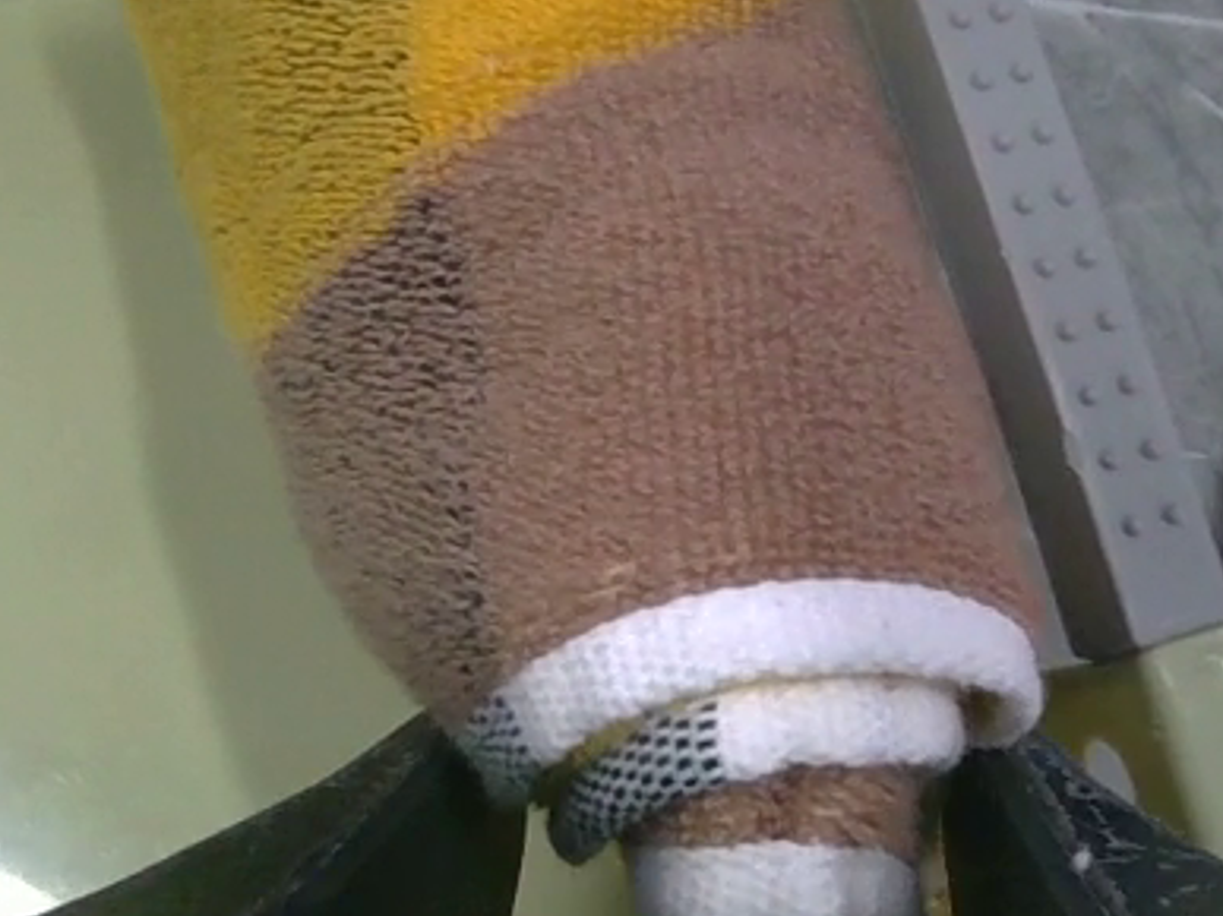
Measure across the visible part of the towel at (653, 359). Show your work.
Actual span ≈ 6.0 cm
Opposite edges: (293, 487), (933, 261)
Span in pixels = √((933 − 293)² + (487 − 261)²) = 679 px
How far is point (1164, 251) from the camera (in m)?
0.226
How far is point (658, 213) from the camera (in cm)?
11.2
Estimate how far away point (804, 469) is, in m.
0.109
